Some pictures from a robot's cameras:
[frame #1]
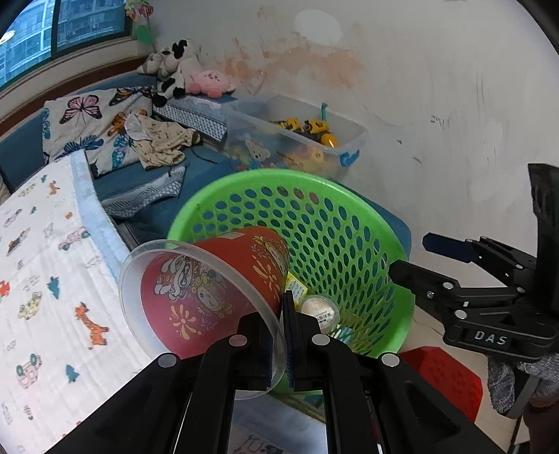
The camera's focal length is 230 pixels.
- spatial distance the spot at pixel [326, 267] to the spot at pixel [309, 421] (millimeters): 269
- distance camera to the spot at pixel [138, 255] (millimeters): 96
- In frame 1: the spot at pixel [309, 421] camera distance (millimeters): 117
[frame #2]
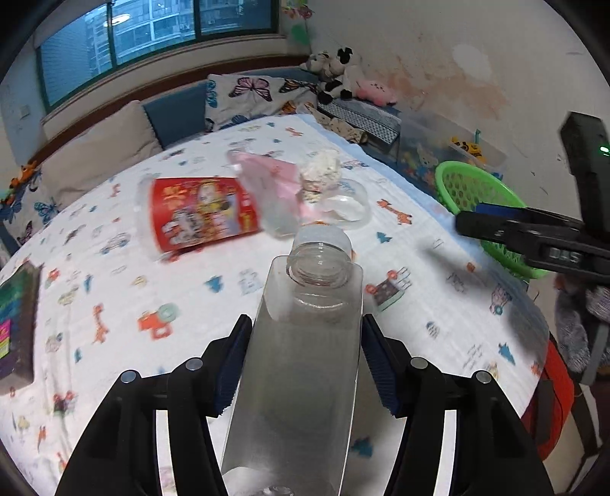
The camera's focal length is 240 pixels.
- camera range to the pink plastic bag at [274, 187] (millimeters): 228
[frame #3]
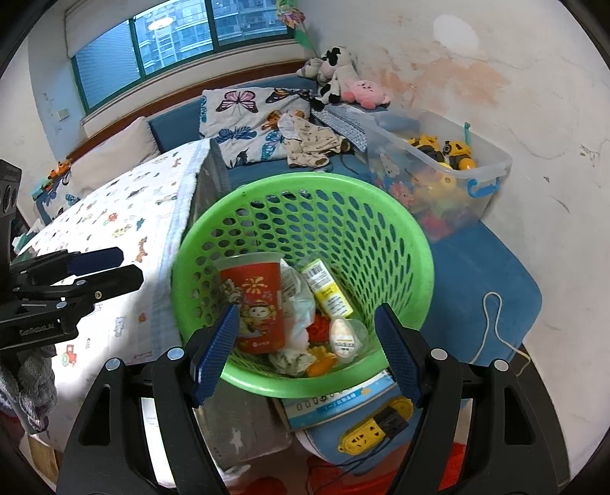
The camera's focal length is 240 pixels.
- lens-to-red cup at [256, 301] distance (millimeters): 251
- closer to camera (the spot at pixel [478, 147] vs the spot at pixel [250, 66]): spot at pixel [478, 147]
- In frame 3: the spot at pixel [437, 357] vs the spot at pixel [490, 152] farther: spot at pixel [490, 152]
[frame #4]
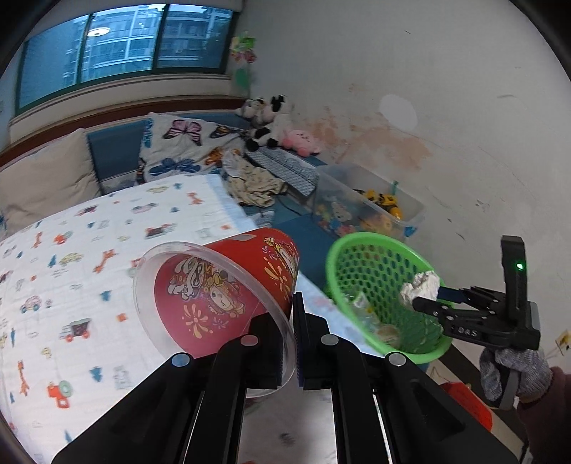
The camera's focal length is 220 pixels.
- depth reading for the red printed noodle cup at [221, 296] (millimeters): 126
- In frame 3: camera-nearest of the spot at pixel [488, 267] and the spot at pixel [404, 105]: spot at pixel [488, 267]
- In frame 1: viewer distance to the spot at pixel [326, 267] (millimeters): 371
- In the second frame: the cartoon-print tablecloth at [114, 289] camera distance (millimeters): 199
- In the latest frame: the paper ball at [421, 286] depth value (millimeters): 237
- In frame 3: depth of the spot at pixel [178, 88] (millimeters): 1351
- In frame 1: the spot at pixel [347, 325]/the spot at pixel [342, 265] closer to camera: spot at pixel [347, 325]
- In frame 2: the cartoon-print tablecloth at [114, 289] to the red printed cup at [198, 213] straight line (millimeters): 141
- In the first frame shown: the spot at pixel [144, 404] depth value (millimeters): 40
